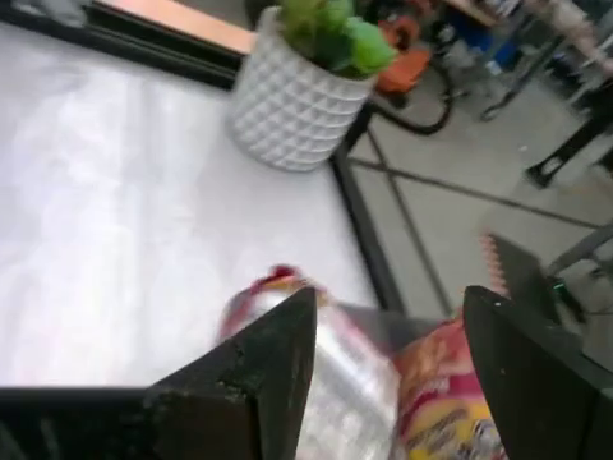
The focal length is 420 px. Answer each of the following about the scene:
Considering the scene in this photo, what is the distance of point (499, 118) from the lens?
12.407 ft

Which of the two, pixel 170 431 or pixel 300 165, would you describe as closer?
pixel 170 431

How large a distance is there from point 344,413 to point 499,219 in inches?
103.54

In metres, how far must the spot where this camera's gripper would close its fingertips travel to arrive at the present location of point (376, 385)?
0.15

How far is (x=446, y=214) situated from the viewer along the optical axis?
2.26 meters

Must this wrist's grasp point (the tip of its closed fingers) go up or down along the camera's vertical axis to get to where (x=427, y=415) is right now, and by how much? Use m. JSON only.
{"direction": "down", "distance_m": 0.104}

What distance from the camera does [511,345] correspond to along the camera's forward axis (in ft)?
0.25

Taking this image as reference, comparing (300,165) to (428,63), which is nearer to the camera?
(300,165)

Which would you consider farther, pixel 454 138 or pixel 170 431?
pixel 454 138

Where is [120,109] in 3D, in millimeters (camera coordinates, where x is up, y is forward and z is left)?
(115, 415, 176)

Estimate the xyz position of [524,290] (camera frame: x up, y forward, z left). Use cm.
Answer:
(-33.1, 213.7, -118.8)

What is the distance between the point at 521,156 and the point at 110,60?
12.050 ft

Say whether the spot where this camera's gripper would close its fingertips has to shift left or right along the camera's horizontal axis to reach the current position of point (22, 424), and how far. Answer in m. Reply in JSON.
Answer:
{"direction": "left", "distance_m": 0.047}

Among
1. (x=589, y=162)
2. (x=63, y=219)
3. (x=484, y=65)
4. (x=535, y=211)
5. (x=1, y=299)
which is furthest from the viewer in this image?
(x=589, y=162)

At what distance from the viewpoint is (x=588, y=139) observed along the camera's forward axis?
9.998 ft

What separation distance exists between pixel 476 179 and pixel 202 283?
8.951 ft

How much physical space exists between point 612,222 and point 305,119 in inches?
97.43

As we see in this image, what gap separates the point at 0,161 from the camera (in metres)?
0.33

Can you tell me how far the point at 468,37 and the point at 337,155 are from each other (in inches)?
131.39

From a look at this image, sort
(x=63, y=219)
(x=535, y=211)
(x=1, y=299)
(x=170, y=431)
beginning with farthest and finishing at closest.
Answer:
(x=535, y=211), (x=63, y=219), (x=1, y=299), (x=170, y=431)

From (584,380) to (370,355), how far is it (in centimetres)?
19.7

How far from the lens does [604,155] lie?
160.01 inches

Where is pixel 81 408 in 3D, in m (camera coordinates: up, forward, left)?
(-0.015, 0.037, 0.019)

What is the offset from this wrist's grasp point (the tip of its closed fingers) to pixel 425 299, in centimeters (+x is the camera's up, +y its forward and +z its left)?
(-28.2, 163.9, -49.7)

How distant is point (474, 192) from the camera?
2607mm

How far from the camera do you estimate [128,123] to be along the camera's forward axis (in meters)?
0.41

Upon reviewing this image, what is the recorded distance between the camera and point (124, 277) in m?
0.31
